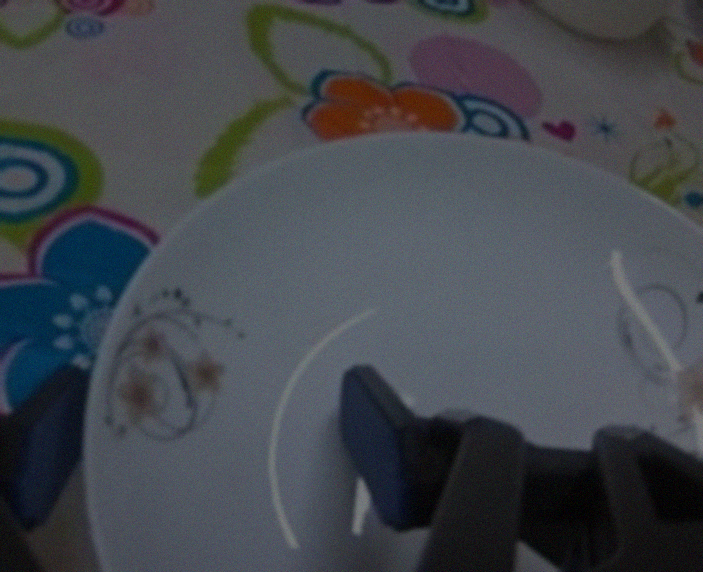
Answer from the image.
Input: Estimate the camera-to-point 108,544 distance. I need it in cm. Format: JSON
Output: {"result_cm": 11}
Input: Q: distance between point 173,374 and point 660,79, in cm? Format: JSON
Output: {"result_cm": 33}
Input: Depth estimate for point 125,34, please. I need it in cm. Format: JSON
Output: {"result_cm": 28}
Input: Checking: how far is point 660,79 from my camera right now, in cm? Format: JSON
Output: {"result_cm": 38}
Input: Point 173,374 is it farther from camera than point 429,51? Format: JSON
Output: {"result": false}
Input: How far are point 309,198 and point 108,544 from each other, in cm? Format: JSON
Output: {"result_cm": 9}
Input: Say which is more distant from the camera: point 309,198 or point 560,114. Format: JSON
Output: {"result": "point 560,114"}
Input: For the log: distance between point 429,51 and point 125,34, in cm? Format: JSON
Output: {"result_cm": 13}
